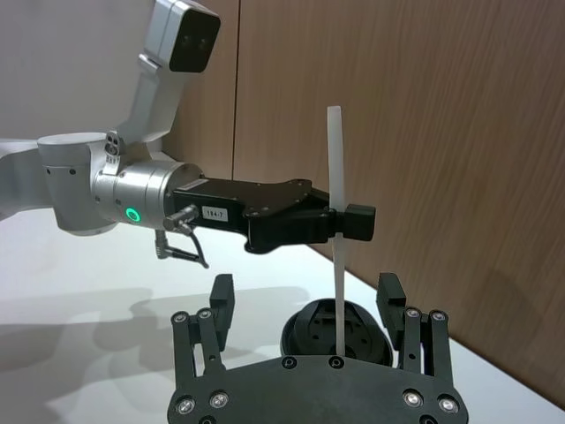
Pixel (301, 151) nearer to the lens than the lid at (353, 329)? No
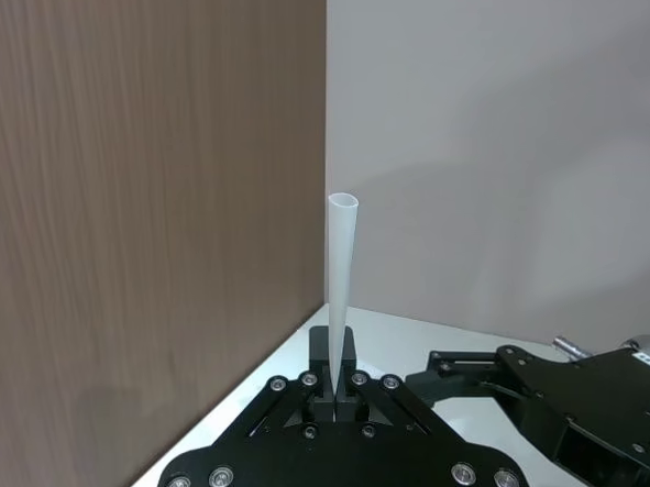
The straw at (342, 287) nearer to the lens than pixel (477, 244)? Yes
